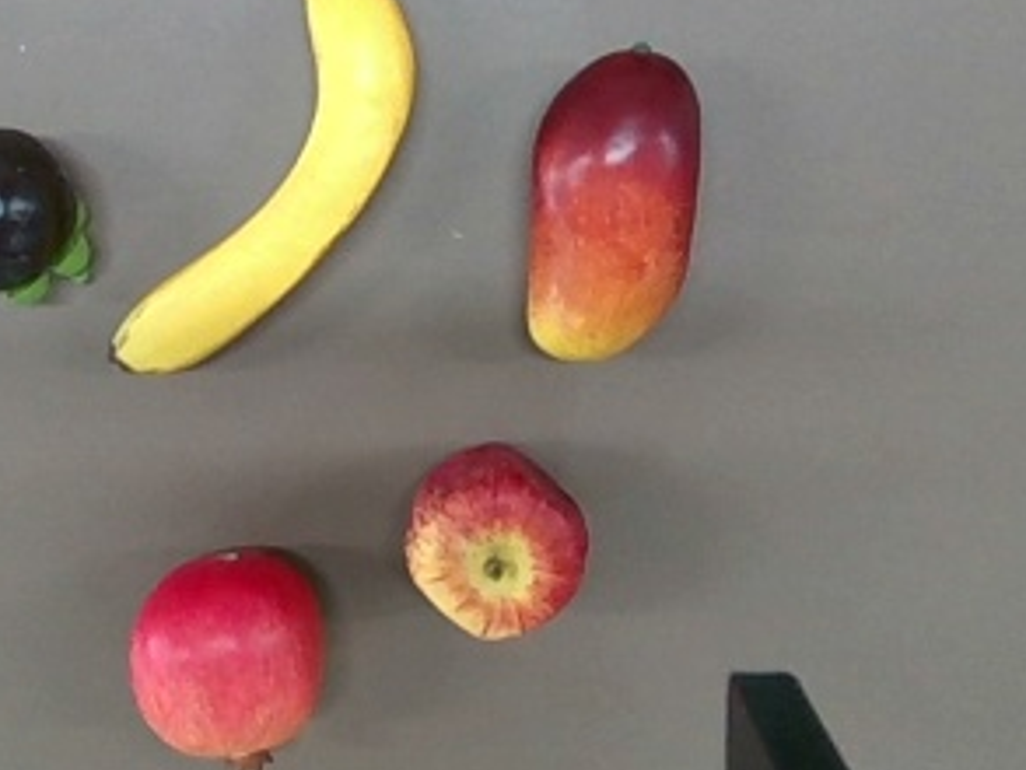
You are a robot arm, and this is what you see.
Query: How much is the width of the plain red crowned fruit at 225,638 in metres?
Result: 0.074 metres
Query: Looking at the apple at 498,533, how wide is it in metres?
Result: 0.069 metres
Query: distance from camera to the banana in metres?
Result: 0.522 metres
